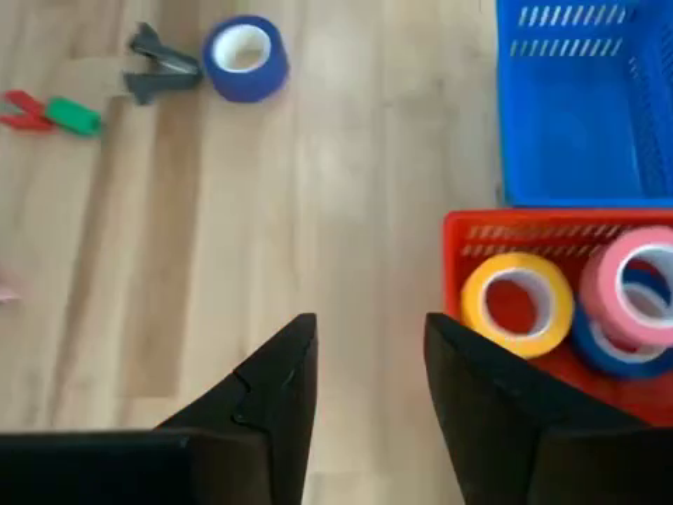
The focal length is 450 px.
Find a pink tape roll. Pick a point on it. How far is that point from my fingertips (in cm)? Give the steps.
Where the fingertips would meet: pixel (377, 329), depth ≈ 10.9 cm
Pink tape roll: pixel (663, 246), depth ≈ 23.4 cm
Ahead = object depth - fingertip depth = 23.4 - 10.9 = 12.5 cm
Right of the fingertips ≈ 16.2 cm
Down from the fingertips ≈ -2.2 cm
Straight-line distance = √(ahead² + right² + down²) = √(12.5² + 16.2² + (-2.2)²) = 20.6 cm
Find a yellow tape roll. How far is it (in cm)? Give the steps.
Pixel: (523, 268)
Edge pixels: (472, 274), (570, 328)
Size in pixels = √((570 - 472)² + (328 - 274)²) = 112 px
Actual size ≈ 6.2 cm
Depth = focal length · actual size / size in pixels = 450 · 6.2 / 112 = 24.9 cm
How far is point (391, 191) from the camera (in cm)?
31.8
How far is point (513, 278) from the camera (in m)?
0.278
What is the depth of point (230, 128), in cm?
34.6
